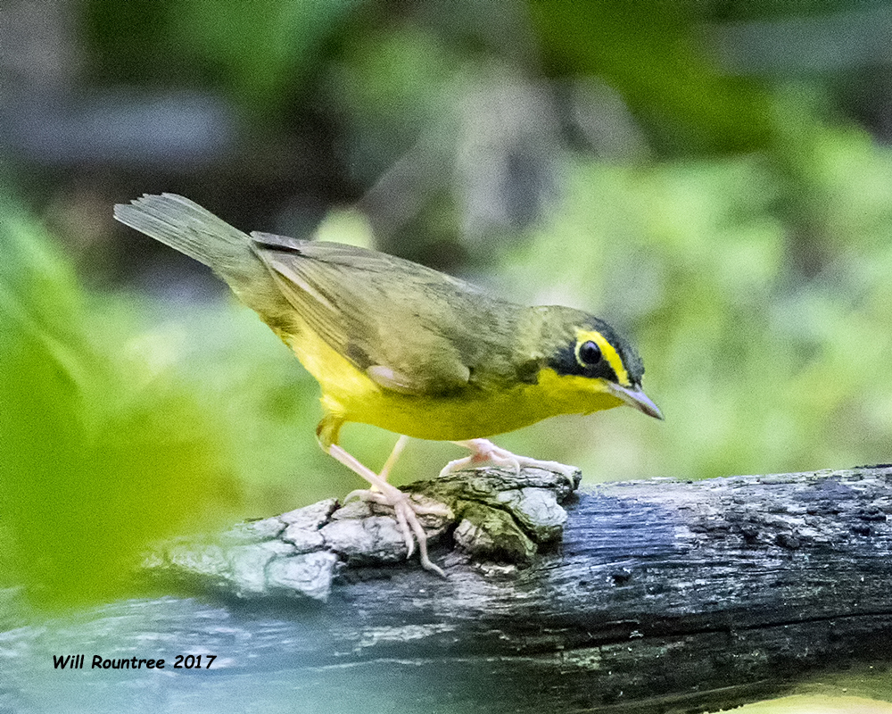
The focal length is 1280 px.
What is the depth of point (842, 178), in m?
0.361
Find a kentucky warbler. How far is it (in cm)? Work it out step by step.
Pixel: (408, 345)
Edges: (114, 211), (658, 417)
Apparent size = √((658 - 114)² + (417 - 211)²) = 582 px
True size ≈ 12.8 cm
Depth = focal length · true size / apparent size = 1280 · 12.8 / 582 = 28.2 cm
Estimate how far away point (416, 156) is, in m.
0.329
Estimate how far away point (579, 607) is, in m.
0.272
